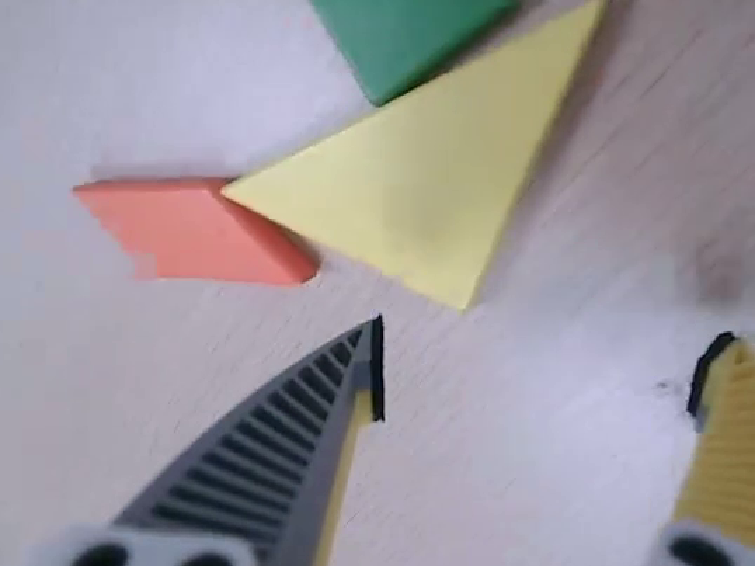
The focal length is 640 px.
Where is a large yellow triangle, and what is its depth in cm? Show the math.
Position in the image: (413, 190)
Edges: (411, 93), (492, 250)
Size in pixels = √((492 - 411)² + (250 - 93)²) = 177 px
Real size ≈ 3.8 cm
Distance from the camera = focal length × real size / size in pixels = 640 × 3.8 / 177 = 13.7 cm
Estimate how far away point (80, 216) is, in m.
0.196
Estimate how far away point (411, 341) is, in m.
0.159
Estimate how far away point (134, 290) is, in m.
0.197
